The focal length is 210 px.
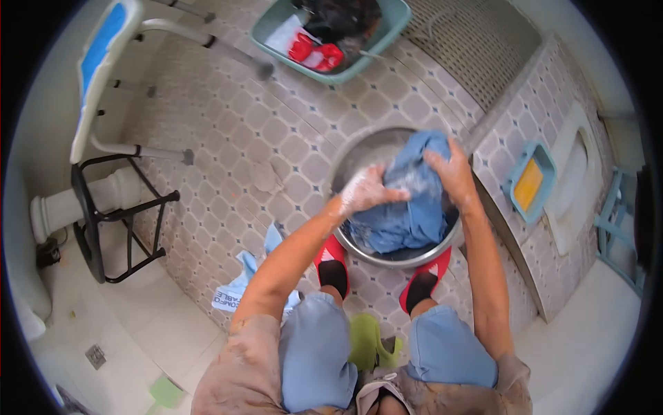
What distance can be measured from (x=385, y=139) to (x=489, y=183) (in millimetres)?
263

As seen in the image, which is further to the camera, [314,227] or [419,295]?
[419,295]

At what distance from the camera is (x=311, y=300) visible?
33.4 centimetres

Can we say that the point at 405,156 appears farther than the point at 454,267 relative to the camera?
No

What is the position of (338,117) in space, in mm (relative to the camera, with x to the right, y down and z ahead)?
(26, -258, 490)

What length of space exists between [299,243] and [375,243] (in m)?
0.195

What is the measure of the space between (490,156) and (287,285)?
0.495 meters

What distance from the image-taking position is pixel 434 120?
450 mm

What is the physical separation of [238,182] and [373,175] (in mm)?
411

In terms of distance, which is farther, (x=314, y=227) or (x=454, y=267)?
(x=454, y=267)

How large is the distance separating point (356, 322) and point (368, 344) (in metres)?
0.080

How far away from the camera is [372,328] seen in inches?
22.70

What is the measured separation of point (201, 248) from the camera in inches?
26.92

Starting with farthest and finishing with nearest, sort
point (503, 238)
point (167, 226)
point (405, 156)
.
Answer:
1. point (167, 226)
2. point (503, 238)
3. point (405, 156)

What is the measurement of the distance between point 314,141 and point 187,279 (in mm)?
785

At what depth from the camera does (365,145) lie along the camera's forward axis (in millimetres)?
459

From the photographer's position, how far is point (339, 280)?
1.785 ft

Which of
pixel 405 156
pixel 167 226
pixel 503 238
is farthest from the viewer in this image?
pixel 167 226

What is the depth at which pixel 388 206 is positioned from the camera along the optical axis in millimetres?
429

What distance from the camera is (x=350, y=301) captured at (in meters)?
0.630

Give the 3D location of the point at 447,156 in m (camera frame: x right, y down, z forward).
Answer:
(0.193, -0.103, 0.293)

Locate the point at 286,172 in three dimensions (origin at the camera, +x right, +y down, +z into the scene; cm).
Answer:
(-11.0, -12.8, 55.3)

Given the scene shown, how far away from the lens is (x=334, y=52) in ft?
1.096
